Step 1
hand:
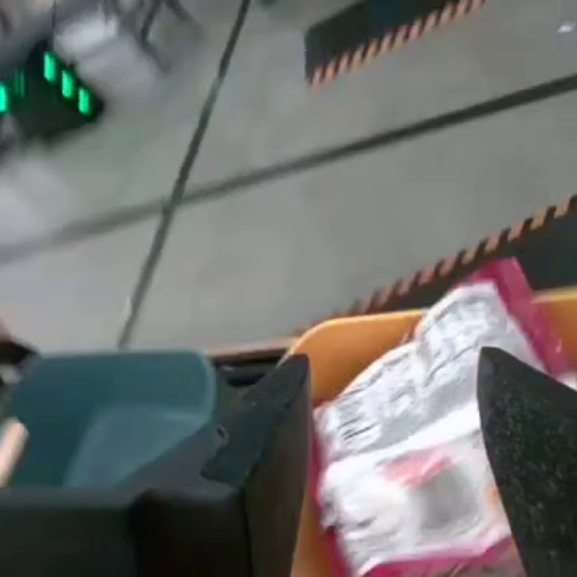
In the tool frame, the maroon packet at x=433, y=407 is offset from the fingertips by 2.6 cm right, 6.3 cm down and 8.3 cm forward.
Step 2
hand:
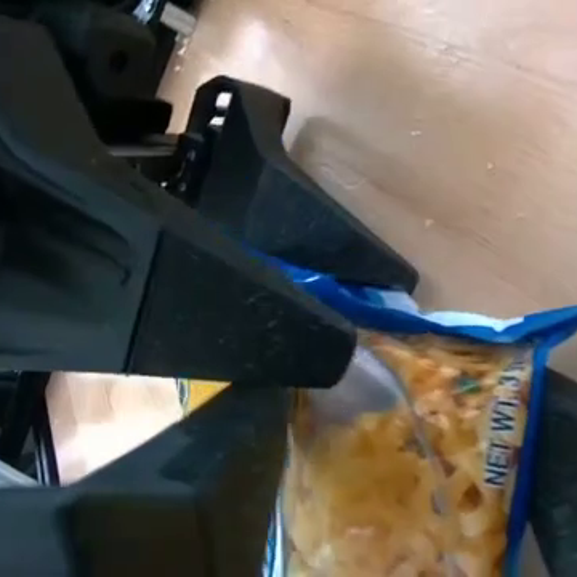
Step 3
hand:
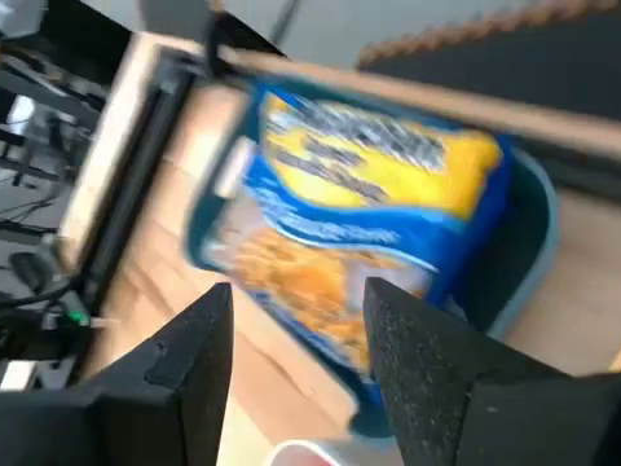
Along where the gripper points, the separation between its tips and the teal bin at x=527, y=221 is 9.2 cm.
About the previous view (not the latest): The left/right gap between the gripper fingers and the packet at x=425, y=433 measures 0.4 cm right.
